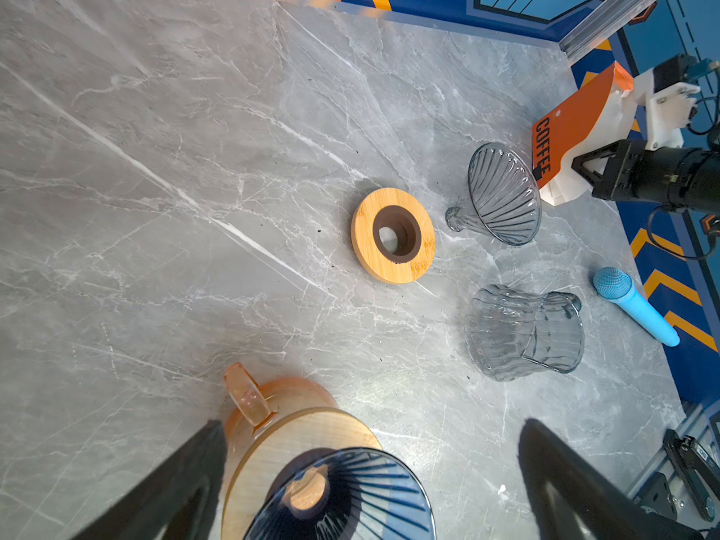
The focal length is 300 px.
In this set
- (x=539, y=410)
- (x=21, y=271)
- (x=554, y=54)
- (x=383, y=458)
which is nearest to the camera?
(x=383, y=458)

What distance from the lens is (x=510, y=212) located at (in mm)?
357

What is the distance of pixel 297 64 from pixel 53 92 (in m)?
0.214

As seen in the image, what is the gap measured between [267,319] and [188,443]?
20.6 cm

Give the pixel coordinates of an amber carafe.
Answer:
(281,397)

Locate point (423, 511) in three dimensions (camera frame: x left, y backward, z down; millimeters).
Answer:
(-32, -153, 113)

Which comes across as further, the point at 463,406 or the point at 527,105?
the point at 527,105

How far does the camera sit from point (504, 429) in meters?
0.371

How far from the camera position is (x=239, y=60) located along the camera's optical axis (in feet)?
1.032

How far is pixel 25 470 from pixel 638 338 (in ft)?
2.575

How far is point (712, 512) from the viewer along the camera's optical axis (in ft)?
1.634

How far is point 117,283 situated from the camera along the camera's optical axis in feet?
0.808

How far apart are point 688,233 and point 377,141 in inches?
24.46

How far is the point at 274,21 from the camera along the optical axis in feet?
1.108

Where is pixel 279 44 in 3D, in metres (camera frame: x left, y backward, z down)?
(0.088, -0.336, -0.234)

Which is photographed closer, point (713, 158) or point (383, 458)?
point (383, 458)

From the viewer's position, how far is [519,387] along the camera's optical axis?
0.392 meters

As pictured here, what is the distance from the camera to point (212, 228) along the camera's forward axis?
0.279 meters
